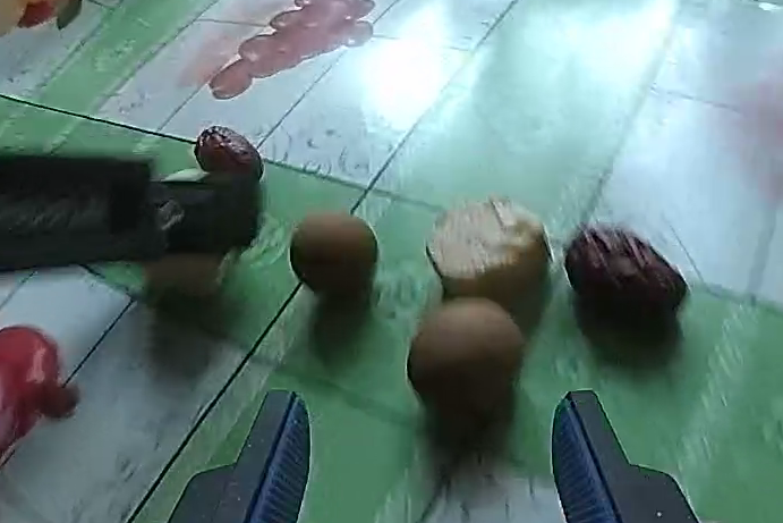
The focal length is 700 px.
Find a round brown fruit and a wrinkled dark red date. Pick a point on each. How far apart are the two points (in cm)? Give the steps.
Round brown fruit: at (334, 245), depth ≈ 16.5 cm
Wrinkled dark red date: at (618, 271), depth ≈ 15.1 cm
Difference across the image ≈ 6.4 cm
Depth difference = 16.5 - 15.1 = 1.4 cm
Straight-line distance = √(difference across the image² + depth difference²) = √(6.4² + 1.4²) = 6.6 cm
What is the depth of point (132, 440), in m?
0.162
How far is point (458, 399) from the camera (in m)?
0.142
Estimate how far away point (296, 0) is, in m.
0.287
